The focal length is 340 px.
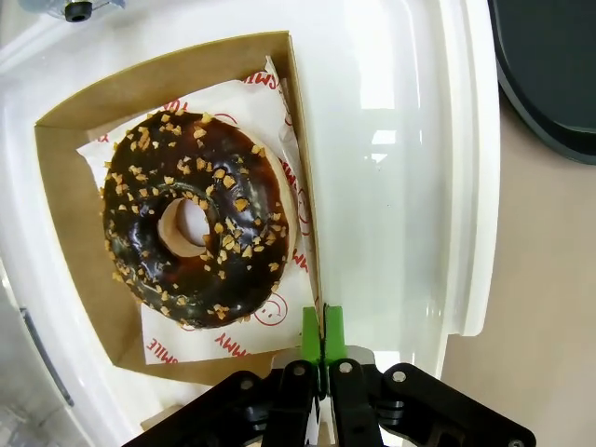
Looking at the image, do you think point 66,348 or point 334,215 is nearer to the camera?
point 334,215

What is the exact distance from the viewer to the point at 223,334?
0.548 ft

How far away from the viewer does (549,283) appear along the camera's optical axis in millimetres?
145

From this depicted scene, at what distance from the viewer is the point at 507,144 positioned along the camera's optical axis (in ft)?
0.426

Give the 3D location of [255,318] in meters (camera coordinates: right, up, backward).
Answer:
(-0.021, -0.045, -0.164)

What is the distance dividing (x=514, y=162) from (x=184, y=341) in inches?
7.45

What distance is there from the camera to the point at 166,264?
13.3 cm

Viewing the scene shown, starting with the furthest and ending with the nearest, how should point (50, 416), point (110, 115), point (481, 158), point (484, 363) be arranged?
point (50, 416) → point (484, 363) → point (110, 115) → point (481, 158)

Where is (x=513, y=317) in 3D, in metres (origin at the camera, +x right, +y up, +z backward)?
(0.118, -0.049, -0.154)

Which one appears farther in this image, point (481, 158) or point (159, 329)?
point (159, 329)

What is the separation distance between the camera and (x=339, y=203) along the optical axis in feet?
0.485

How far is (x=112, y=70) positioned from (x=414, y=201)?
16.4 cm

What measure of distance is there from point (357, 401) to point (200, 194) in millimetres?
87

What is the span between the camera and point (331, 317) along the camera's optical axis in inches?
5.16

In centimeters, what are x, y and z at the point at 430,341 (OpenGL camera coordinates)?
(6.7, -5.7, -15.6)

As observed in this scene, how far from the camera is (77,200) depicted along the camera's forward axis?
15.0 centimetres

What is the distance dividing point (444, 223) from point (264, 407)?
0.327 ft

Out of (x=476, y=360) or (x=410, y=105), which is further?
(x=476, y=360)

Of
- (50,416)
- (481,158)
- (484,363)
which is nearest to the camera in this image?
(481,158)

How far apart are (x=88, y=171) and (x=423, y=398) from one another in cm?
18.2

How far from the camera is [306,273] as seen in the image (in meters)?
0.156

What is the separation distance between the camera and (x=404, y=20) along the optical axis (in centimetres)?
11.5

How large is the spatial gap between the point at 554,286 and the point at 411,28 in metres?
0.151
